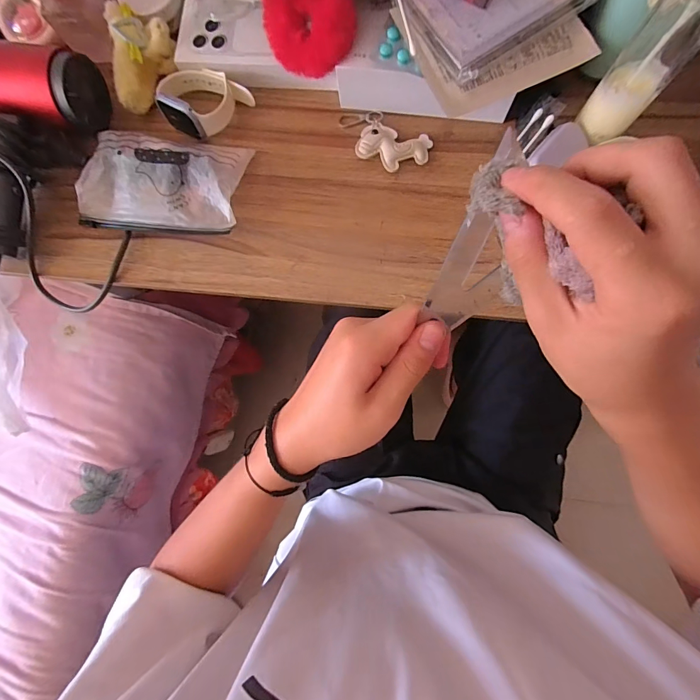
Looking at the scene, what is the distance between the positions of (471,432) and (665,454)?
32.4 centimetres

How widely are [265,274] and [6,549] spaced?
0.57m

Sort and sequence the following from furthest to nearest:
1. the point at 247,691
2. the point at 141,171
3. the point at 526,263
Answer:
the point at 141,171, the point at 247,691, the point at 526,263

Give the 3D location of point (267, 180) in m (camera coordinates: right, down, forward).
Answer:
(-0.084, -0.173, 0.379)

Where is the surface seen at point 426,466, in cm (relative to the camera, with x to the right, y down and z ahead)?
(10.7, 16.3, 52.0)

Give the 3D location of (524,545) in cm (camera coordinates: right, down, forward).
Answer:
(15.0, 16.8, 32.0)

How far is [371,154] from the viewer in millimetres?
362

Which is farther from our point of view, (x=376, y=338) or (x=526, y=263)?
(x=376, y=338)

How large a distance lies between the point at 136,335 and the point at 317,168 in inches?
15.54

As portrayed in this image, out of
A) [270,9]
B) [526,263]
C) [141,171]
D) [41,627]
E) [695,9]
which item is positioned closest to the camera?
[526,263]

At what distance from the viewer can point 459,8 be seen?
0.30m

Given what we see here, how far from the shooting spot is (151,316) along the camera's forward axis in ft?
1.93

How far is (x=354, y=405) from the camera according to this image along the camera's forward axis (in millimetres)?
212

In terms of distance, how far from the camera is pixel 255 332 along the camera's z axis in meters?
1.13

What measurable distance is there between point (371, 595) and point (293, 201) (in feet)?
1.16

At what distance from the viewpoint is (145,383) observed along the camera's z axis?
585 millimetres

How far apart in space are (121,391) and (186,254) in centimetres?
30.9

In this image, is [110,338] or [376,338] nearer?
[376,338]

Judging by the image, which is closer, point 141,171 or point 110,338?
point 141,171

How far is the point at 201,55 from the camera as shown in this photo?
37.4 centimetres

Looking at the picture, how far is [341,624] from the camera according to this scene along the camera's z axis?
0.811ft

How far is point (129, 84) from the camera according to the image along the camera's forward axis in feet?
1.20

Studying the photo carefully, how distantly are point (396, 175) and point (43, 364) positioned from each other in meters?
0.57
